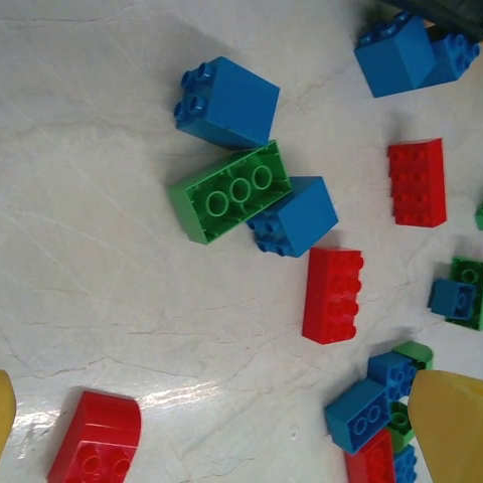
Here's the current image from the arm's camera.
### Determine the axial distance between the fingertips and the green brick at x=226, y=193. [centimetres]
13.0 cm

### Q: fingertip offset to the red lego at x=99, y=447 in gripper frame in centimetres?
left 5.3 cm, down 9.9 cm, forward 5.9 cm

### What's the distance between the gripper's fingertips and the blue brick at x=226, y=108 in centimetres?
13.8 cm

### Find the gripper-frame vertical offset from the pointing axis to the green brick at x=226, y=193. [centimetres]
up 0.4 cm

